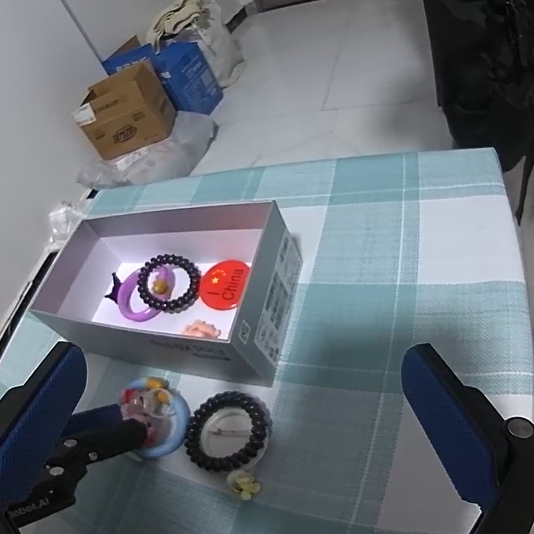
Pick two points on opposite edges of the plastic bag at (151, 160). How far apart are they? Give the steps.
Actual span ≈ 43.0 cm
Edges: (103, 188), (215, 125)
Span in the image = √((215 - 103)² + (188 - 125)²) = 129 px
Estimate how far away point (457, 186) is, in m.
0.25
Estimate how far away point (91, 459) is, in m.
0.15
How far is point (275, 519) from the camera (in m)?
0.16
